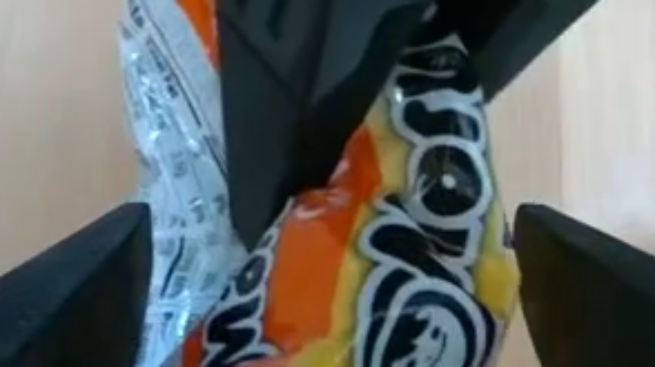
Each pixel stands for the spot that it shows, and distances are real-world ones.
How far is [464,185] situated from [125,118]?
134 mm

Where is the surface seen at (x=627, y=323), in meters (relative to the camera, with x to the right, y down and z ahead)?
(0.032, 0.015, 0.083)

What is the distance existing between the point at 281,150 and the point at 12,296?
42 millimetres

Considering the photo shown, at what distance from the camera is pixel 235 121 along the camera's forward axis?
107 millimetres

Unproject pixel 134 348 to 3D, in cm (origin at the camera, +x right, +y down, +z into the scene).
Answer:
(-2.6, 2.2, 9.7)

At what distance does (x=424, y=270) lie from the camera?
8.6 cm

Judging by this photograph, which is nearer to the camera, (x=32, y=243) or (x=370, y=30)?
(x=370, y=30)

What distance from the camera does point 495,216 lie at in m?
0.094

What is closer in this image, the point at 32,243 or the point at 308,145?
the point at 308,145

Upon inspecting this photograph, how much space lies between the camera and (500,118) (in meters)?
0.252

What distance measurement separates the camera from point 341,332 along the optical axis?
0.260ft

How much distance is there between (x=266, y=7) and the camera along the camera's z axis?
0.097 metres

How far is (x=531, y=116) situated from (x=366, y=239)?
185 millimetres

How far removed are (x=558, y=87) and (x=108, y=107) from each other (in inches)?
6.23

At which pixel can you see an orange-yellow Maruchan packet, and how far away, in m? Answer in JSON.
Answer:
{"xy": [402, 299], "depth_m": 0.083}

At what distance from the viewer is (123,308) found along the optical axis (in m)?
0.092

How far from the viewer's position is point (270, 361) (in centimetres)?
7.8

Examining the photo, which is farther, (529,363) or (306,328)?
(529,363)
